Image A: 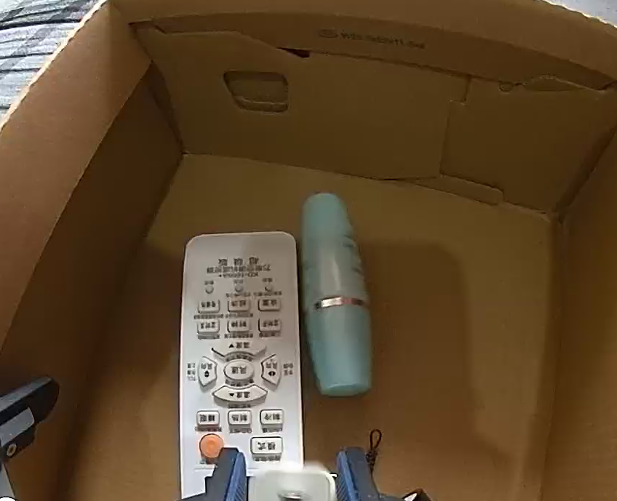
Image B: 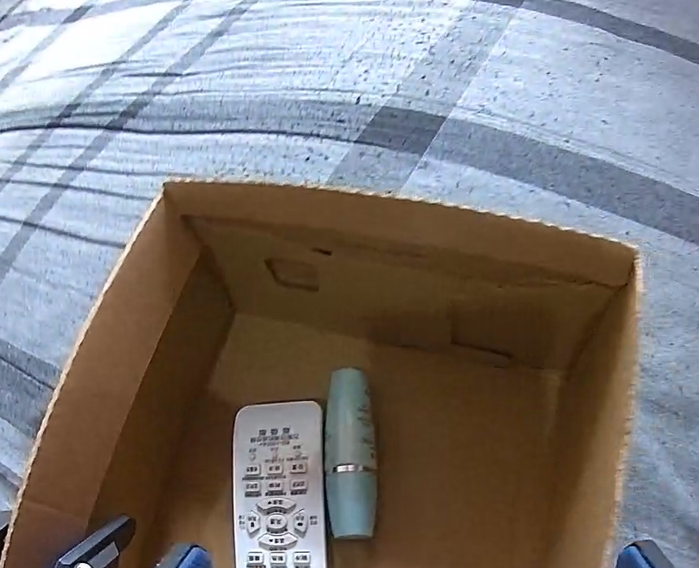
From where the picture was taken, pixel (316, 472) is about 0.231 m away.
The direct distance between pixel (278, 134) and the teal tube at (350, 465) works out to 0.294 m.
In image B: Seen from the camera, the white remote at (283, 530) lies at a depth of 0.219 m.
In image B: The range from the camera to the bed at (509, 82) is 0.425 m.
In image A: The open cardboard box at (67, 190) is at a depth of 0.150 m.
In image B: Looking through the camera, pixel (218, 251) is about 0.267 m away.
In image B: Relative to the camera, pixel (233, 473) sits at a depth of 0.238 m.
